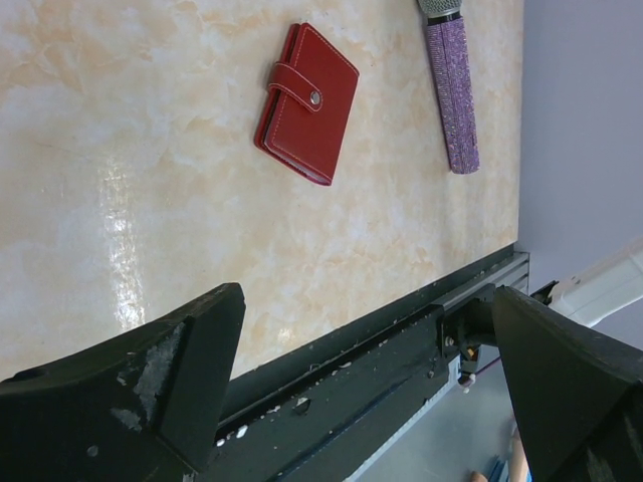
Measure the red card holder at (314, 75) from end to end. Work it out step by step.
True size ≈ 10.7 cm
Endpoints: (291, 167), (324, 38)
Apparent size = √((324 − 291)² + (167 − 38)²) = 133 px
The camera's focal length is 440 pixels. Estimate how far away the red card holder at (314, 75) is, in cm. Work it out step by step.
Depth = focal length × true size / apparent size = 440 × 10.7 / 133 = 35.4 cm
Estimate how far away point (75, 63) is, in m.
0.217
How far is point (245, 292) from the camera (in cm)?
31.7
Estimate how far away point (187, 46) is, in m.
0.265
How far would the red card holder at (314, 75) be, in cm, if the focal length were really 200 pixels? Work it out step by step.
Depth = focal length × true size / apparent size = 200 × 10.7 / 133 = 16.1 cm
